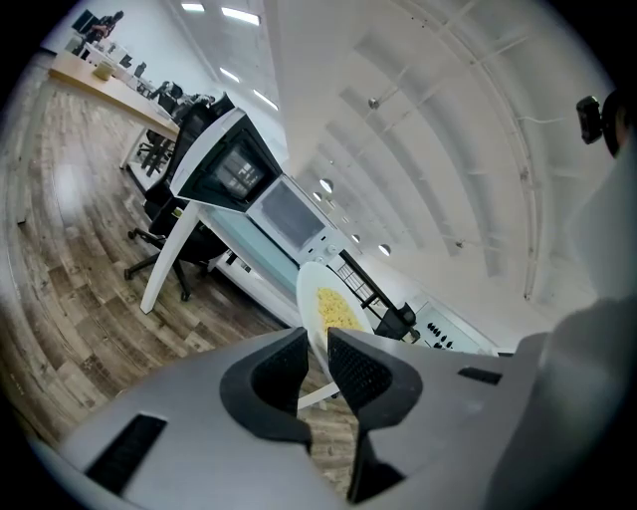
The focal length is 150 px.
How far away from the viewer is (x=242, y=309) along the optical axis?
1213mm

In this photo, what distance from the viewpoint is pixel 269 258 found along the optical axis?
50.6cm

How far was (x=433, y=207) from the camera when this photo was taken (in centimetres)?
331.5

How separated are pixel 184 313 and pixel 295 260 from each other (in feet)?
2.660

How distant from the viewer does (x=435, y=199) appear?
10.115 feet

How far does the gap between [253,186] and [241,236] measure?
212 mm

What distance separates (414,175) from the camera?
307.8 cm

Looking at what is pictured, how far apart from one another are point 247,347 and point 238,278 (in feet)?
4.961

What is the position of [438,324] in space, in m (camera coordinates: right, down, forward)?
(4.549, 2.636, 4.465)

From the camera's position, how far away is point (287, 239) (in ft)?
2.189

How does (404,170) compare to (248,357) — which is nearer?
(248,357)

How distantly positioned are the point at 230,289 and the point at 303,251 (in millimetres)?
1005

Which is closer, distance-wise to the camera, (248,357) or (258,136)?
(248,357)

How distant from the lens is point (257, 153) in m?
0.371

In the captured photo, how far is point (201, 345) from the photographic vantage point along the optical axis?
2.239 feet

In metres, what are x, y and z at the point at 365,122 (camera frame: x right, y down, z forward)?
(1.130, -3.100, 2.761)

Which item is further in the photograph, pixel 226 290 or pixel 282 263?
pixel 226 290
